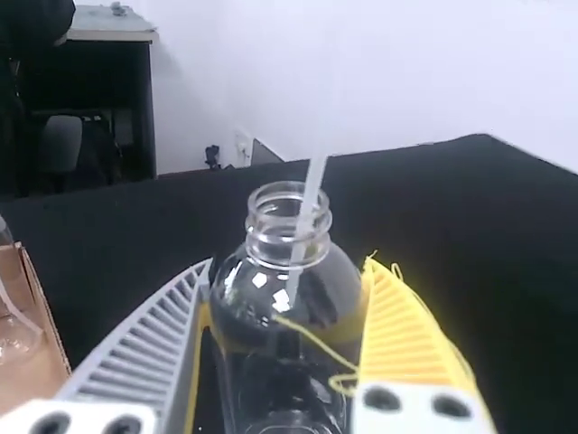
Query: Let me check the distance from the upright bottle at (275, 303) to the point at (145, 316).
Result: Around 33mm.
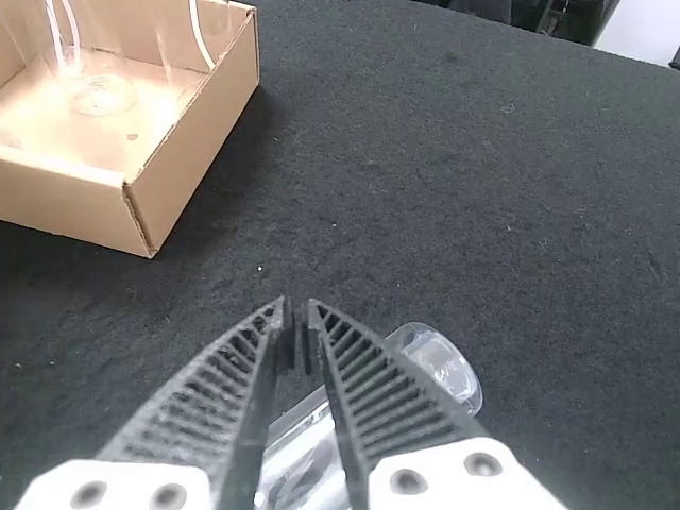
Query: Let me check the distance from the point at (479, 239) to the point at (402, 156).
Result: Around 73mm.
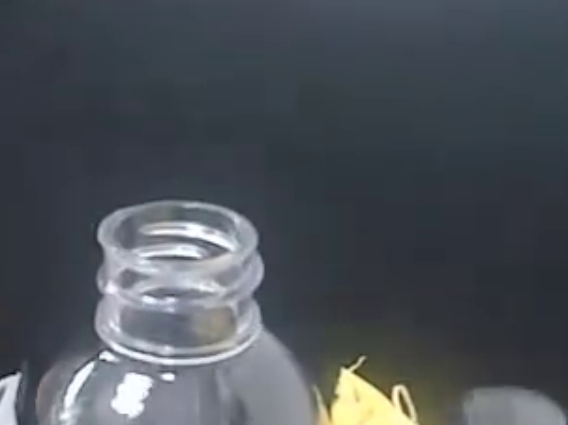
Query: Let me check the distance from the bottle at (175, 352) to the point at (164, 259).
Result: Around 13mm.
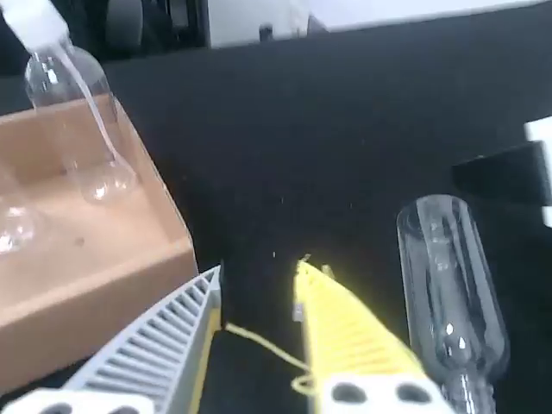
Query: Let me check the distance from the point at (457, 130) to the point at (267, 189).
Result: Around 201mm.
